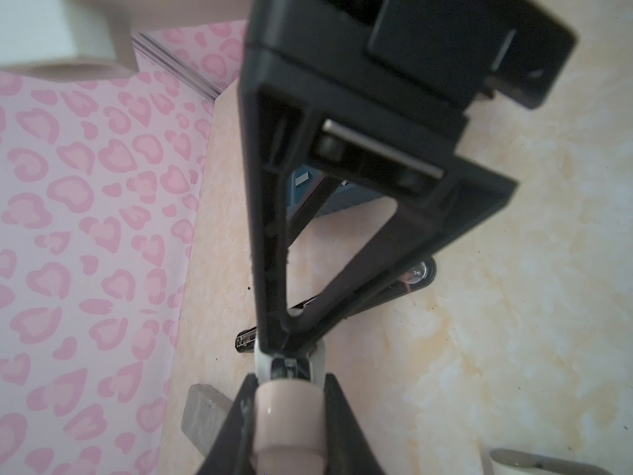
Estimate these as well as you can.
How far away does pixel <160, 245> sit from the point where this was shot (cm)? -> 59.1
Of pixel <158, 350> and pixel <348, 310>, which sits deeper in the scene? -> pixel <158, 350>
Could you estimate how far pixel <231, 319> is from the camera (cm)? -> 45.3
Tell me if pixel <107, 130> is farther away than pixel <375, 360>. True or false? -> True.
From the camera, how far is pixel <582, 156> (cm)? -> 23.3
